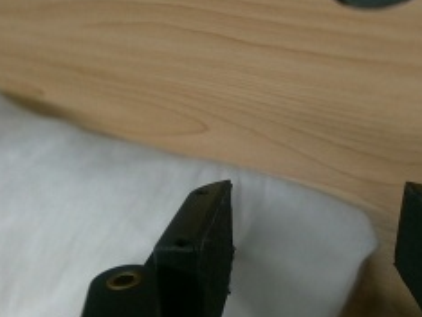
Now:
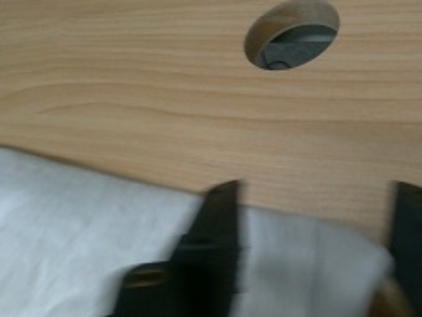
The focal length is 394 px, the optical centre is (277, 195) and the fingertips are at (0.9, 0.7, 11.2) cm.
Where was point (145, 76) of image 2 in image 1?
[209, 1]
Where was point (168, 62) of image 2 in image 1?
out of view
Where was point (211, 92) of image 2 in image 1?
[287, 25]
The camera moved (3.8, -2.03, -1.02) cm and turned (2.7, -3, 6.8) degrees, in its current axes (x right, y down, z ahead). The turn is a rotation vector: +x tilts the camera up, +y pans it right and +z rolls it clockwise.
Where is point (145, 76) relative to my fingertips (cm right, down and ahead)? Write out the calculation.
In image 1: (209, 1)
Lens distortion: small
Corrected for the turn = (209, 1) rotated by (-2.7, 3, -6.8) degrees = (211, 33)
Parallax in x = 211 - 145 = 66 px
Pixels from centre = 211 - 277 = -66 px
Depth = (focal length * move right - pixels from centre * move ahead) / parallax = (394 * 3.8 - (-66) * (-1.02)) / 66 = (1497.2 - 67.32) / 66 = 1429.88 / 66 = 21.7 cm
Right of the camera = (x - centre x) * depth / focal length = (145 - 277) * 21.7 / 394 = -7.3 cm
Down from the camera = (y - centre y) * depth / focal length = (76 - 195) * 21.7 / 394 = -6.6 cm
From the fingertips = (right, down, depth) - fingertips = (-7.3, -6.6, 21.7) - (0.9, 0.7, 11.2) = (-8.2, -7.3, 10.5) cm
If I closed now, would that point be between the fingertips? no
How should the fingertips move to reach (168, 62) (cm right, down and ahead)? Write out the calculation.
In image 1: out of view, so can't triangulate
Estimated depth ~ 22.0 cm
Right of the camera = (x - centre x) * depth / focal length = (168 - 277) * 22.0 / 394 = -6.1 cm
Down from the camera = (y - centre y) * depth / focal length = (62 - 195) * 22.0 / 394 = -7.4 cm
From the fingertips = (right, down, depth) - fingertips = (-6.1, -7.4, 22.0) - (0.9, 0.7, 11.2) = (-7.0, -8.1, 10.8) cm
If I closed now, would that point be between the fingertips? no
